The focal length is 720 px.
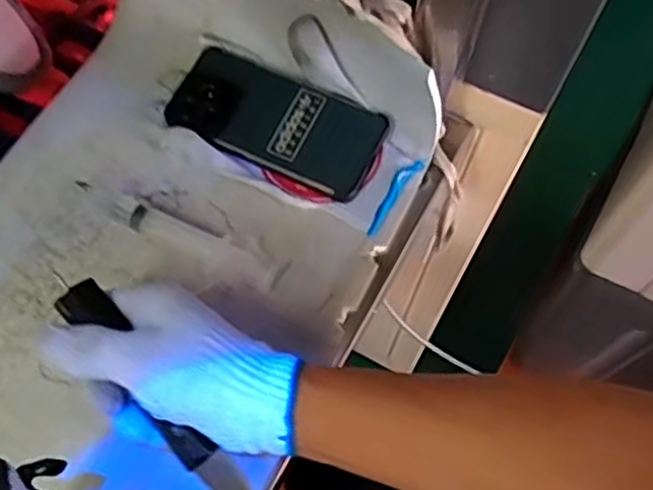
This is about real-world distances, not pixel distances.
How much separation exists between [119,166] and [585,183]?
1.111 m

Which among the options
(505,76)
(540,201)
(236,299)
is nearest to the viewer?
(236,299)

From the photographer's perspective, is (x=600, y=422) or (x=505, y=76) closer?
(x=600, y=422)

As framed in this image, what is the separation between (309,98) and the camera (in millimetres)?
565

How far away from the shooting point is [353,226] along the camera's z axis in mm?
545

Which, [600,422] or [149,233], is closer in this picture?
[600,422]

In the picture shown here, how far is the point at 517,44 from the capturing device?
54.1 centimetres

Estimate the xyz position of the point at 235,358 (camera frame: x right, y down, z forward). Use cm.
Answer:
(-5.1, 6.3, 40.3)

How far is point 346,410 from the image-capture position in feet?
1.326

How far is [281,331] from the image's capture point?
50.8 centimetres

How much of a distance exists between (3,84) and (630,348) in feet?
2.524

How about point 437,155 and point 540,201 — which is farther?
point 540,201

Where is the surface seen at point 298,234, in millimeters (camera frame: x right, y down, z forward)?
(-21, -8, 538)

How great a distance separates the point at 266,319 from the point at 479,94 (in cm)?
24.7

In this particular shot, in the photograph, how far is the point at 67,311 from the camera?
43.1 cm

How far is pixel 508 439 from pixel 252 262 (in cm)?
21.5

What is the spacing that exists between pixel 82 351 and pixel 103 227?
0.498ft

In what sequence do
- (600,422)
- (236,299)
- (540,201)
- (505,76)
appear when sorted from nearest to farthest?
(600,422) → (236,299) → (505,76) → (540,201)

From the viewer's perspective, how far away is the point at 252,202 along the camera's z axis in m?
0.548

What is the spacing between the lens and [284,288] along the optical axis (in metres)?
0.512

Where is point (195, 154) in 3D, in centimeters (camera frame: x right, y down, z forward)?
(-10.1, -7.0, 55.4)

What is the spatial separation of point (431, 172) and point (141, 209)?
9.13 inches

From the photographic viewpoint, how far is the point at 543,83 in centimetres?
55.5
